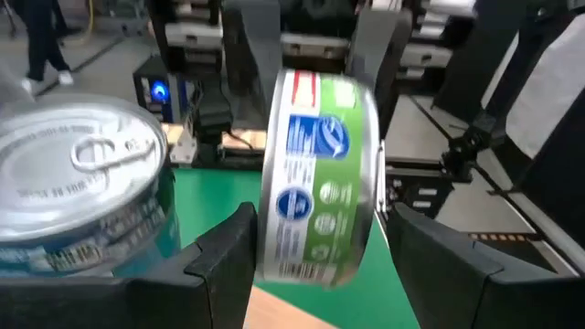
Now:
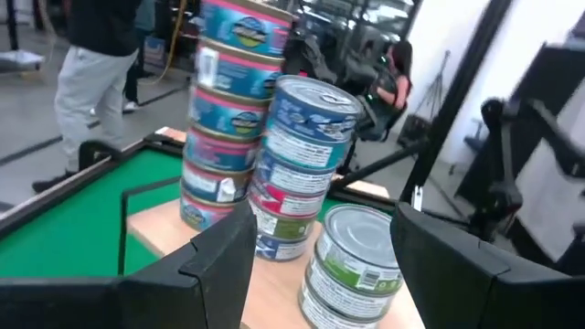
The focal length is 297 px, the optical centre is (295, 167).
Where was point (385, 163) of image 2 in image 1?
hidden
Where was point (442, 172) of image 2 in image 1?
hidden
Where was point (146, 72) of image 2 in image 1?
[71, 28]
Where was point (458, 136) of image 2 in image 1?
hidden
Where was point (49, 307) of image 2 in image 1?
on the gripper
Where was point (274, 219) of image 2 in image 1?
out of view
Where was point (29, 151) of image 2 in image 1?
out of view
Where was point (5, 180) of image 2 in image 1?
out of view
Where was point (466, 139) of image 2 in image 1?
hidden
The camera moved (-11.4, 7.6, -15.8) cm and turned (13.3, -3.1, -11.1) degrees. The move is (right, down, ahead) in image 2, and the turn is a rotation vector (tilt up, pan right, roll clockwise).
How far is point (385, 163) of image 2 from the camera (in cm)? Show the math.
Same point in image 1: hidden, so can't triangulate
Estimated depth ~ 77.7 cm
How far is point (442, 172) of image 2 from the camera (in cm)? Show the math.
Same point in image 1: hidden, so can't triangulate
Estimated depth ~ 412.2 cm
